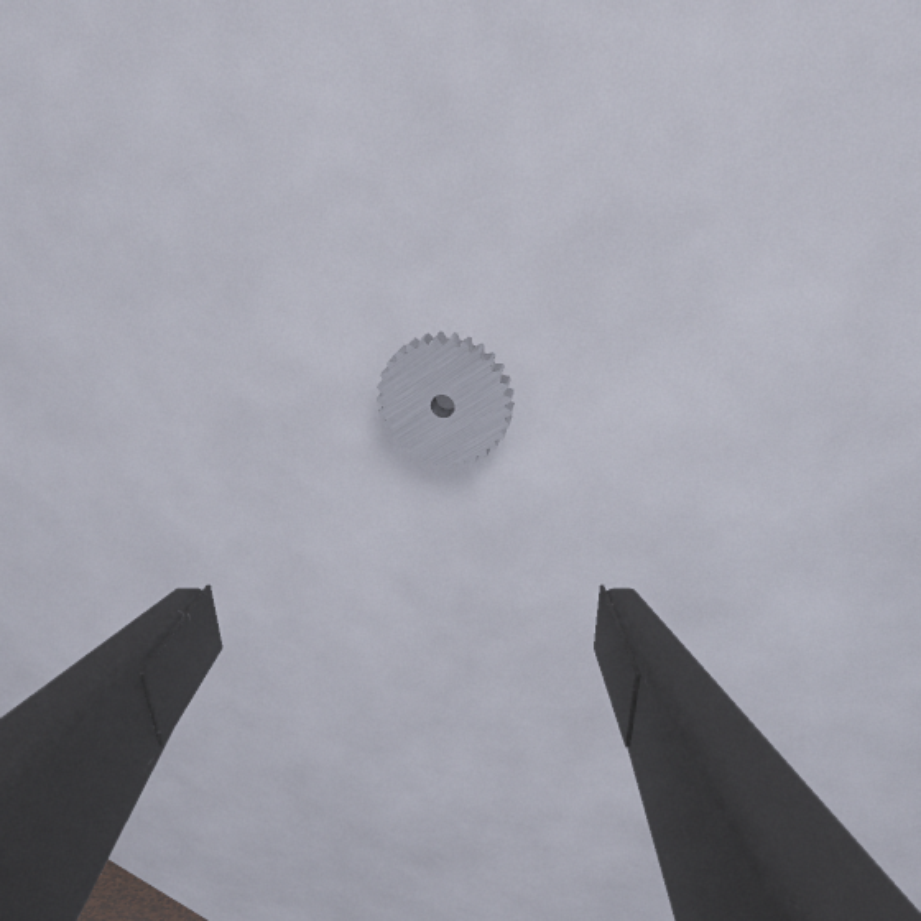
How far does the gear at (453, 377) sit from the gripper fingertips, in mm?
roughly 112 millimeters
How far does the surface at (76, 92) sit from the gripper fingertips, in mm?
roughly 205 millimeters
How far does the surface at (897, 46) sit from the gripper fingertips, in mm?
roughly 178 millimeters
